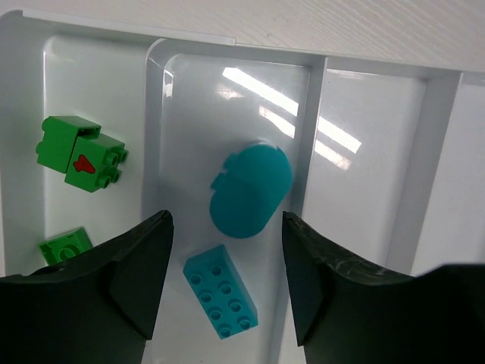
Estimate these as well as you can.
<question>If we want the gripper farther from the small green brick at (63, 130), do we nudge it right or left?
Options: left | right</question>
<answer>right</answer>
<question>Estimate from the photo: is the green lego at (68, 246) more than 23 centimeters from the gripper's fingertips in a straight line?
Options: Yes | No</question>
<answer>No</answer>
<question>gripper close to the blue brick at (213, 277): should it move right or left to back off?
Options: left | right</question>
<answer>right</answer>
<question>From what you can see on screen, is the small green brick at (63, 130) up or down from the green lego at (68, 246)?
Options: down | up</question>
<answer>up</answer>
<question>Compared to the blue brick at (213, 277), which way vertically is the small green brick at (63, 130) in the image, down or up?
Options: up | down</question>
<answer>up</answer>
